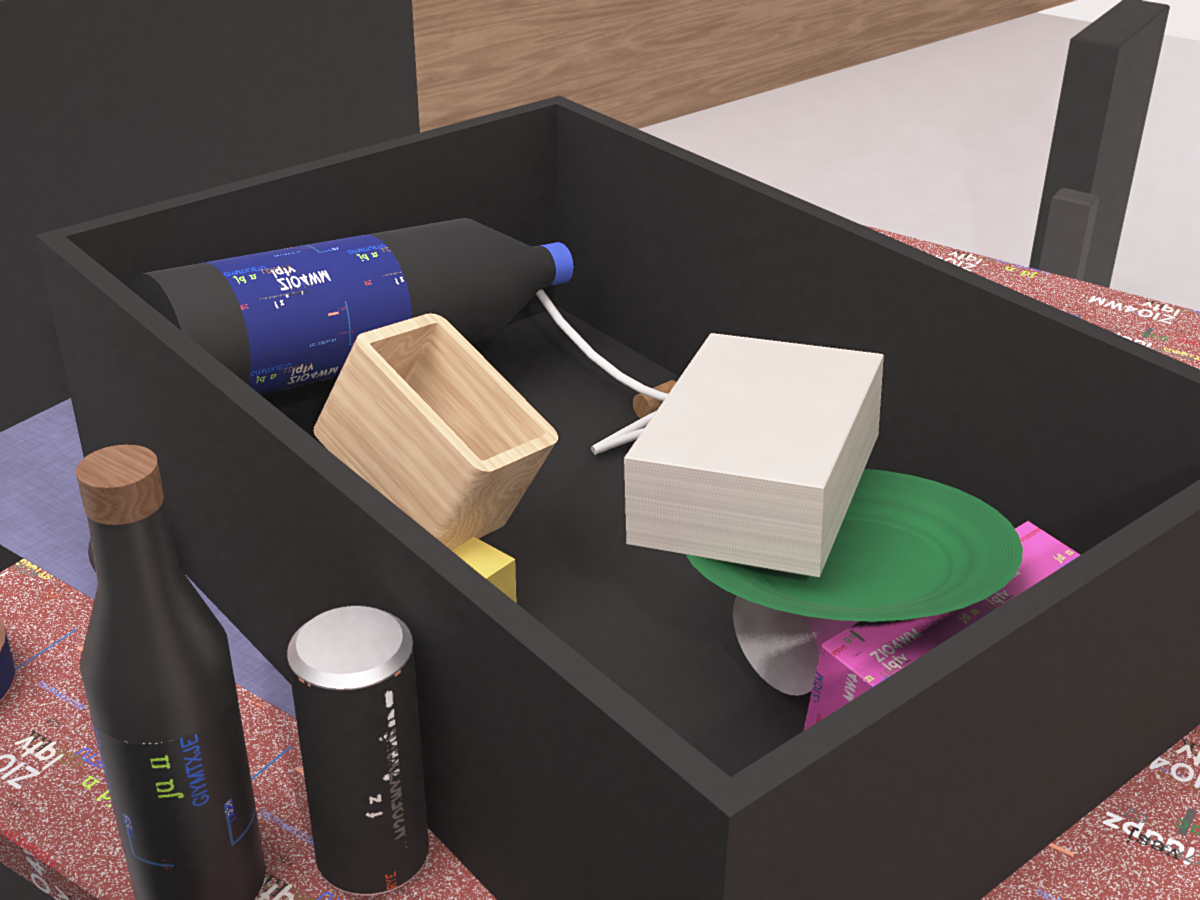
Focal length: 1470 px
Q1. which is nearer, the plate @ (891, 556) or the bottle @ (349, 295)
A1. The plate

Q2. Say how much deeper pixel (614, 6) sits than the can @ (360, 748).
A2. 125.0 inches

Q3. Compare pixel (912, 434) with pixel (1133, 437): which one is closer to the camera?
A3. Pixel (1133, 437)

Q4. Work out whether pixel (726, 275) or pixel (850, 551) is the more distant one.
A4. Pixel (726, 275)

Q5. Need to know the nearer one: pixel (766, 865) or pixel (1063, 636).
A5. Pixel (766, 865)

